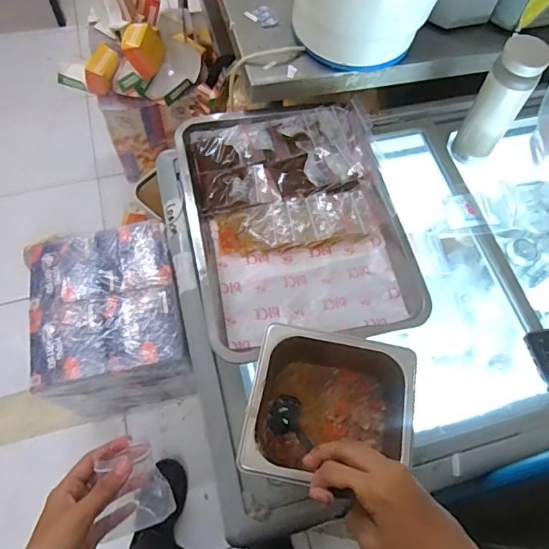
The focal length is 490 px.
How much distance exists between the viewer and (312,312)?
2.190 ft

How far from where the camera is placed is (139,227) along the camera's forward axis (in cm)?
120.5

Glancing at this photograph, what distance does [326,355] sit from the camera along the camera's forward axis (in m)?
0.611

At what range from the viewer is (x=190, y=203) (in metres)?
0.679

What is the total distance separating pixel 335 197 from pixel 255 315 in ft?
0.711

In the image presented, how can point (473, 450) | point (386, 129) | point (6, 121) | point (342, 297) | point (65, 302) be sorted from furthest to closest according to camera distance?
1. point (6, 121)
2. point (65, 302)
3. point (386, 129)
4. point (342, 297)
5. point (473, 450)

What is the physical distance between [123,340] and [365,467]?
2.703ft

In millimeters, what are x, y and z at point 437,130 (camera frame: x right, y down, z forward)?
(286, -254, 831)

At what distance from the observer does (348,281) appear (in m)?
0.694

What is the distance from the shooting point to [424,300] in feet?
2.097

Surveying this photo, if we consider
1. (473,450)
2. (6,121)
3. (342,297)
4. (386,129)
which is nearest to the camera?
(473,450)

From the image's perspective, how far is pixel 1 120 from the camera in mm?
1813

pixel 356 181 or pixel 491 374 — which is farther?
pixel 491 374

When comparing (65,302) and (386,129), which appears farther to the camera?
(65,302)

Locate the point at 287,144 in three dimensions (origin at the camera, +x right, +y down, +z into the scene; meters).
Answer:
(0.020, -0.207, 0.760)

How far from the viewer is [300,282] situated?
0.688 metres

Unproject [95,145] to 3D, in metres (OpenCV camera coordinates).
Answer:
(-0.661, -0.483, 1.804)

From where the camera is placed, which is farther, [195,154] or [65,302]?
[65,302]

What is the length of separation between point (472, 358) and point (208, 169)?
1.878 ft

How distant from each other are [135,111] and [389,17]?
102.7 cm

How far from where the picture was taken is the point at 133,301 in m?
1.133

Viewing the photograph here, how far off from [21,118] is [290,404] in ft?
5.795

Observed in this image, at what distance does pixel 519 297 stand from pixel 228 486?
47.8 cm
